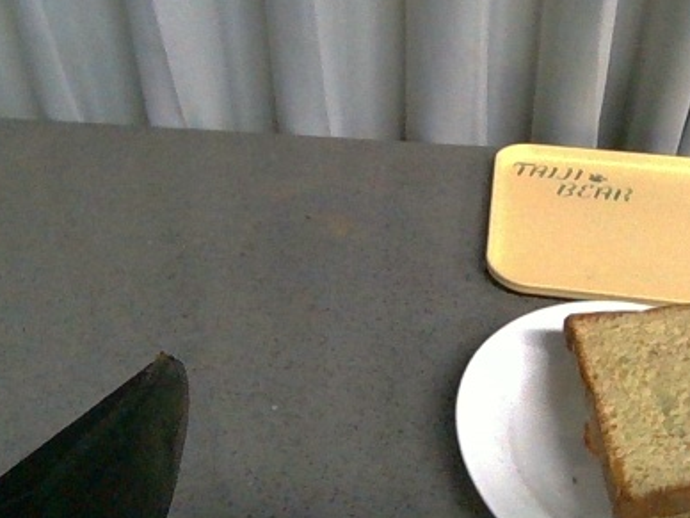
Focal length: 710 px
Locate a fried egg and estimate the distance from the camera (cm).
not visible
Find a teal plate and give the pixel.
not in frame
